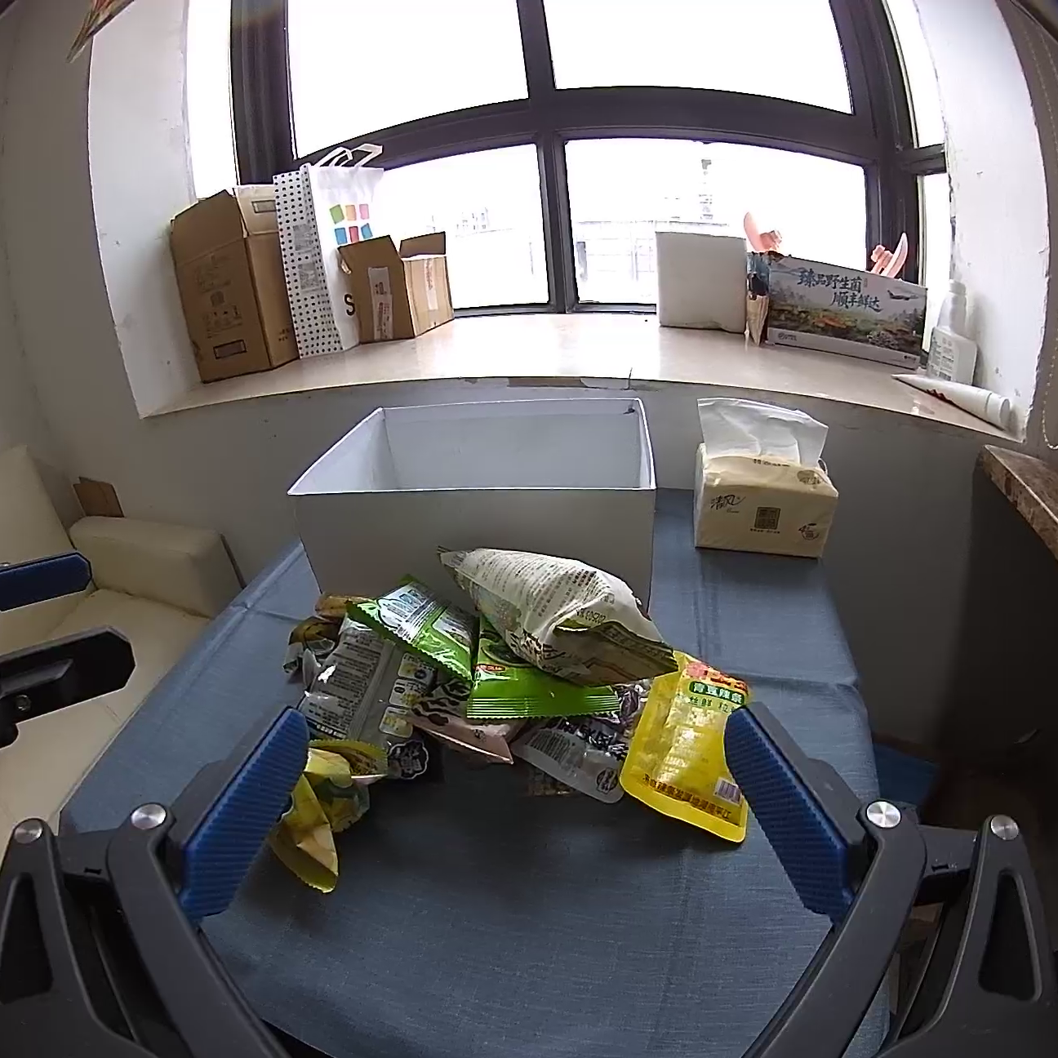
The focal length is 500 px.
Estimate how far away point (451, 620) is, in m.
0.329
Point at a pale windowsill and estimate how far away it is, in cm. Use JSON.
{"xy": [518, 348], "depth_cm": 69.9}
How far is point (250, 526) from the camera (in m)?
0.845
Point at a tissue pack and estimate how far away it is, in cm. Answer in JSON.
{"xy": [763, 491], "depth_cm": 41.3}
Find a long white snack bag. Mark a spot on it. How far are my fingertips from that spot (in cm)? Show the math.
Where the fingertips would meet: at (515, 703), depth ≈ 12.9 cm
Long white snack bag: at (568, 617), depth ≈ 23.4 cm
Ahead = object depth − fingertip depth = 23.4 − 12.9 = 10.5 cm
Right of the fingertips ≈ 2.6 cm
Down from the fingertips ≈ -1.2 cm
Straight-line distance = √(ahead² + right² + down²) = √(10.5² + 2.6² + (-1.2)²) = 10.9 cm
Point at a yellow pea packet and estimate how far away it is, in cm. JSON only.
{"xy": [677, 771], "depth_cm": 25.9}
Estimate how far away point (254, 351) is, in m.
0.833
